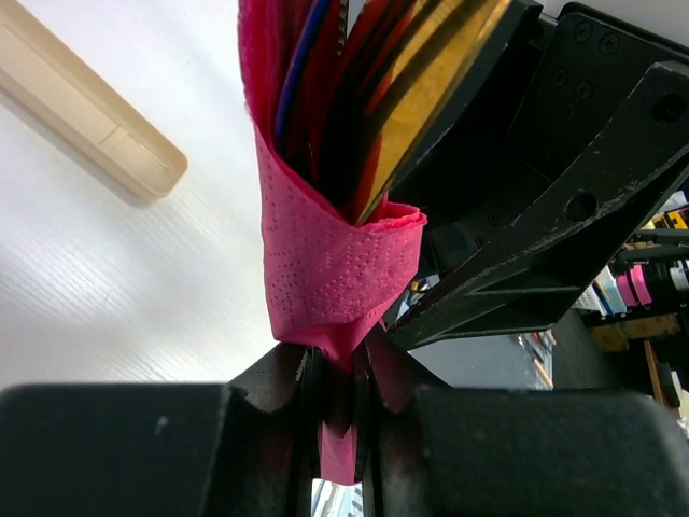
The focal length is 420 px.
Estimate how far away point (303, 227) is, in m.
0.082
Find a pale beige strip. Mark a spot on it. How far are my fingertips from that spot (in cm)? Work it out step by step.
Where the fingertips would meet: at (336, 312), depth ≈ 14.9 cm
Pale beige strip: at (97, 119), depth ≈ 30.7 cm
Forward = object depth − fingertip depth = 30.7 − 14.9 = 15.8 cm
Right of the fingertips ≈ -17.9 cm
Down from the fingertips ≈ -12.2 cm
Total distance = √(forward² + right² + down²) = √(15.8² + (-17.9)² + (-12.2)²) = 26.8 cm
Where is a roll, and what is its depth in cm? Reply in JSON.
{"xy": [323, 259], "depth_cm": 8.5}
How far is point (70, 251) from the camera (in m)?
0.274
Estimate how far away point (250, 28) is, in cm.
6.9
